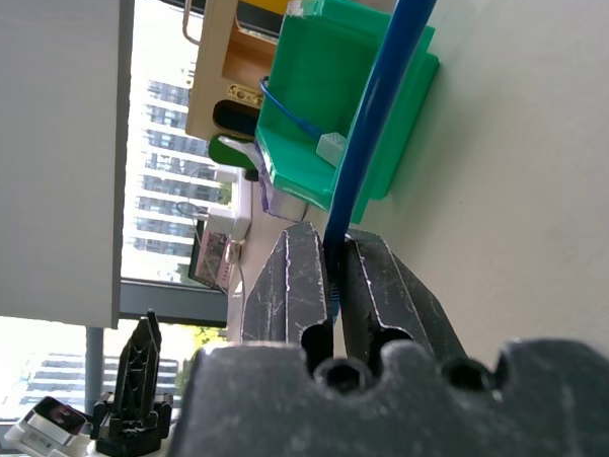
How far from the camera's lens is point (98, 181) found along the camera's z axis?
3.086 feet

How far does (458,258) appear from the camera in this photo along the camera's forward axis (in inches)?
7.91

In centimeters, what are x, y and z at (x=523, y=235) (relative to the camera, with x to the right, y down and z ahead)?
(9.0, 0.3, 16.5)

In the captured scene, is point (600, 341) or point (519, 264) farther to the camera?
point (519, 264)

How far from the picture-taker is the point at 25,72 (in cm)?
80.1

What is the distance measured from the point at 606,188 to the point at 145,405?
0.380 metres

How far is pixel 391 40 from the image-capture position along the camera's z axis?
6.9 cm

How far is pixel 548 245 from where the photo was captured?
0.502ft

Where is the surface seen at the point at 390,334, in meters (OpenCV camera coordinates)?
(0.014, 0.017, 0.064)

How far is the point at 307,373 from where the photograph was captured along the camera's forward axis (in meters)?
0.052

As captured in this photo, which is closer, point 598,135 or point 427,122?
point 598,135

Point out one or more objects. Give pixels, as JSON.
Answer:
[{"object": "cable", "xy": [374, 139]}]

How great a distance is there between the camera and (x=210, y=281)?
3.448 ft

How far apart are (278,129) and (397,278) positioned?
30.7 centimetres

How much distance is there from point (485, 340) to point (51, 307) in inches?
47.76

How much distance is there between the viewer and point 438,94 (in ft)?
0.792

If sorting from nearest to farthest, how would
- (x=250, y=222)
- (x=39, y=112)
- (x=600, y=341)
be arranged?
(x=600, y=341) < (x=250, y=222) < (x=39, y=112)

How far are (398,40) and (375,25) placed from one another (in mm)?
188
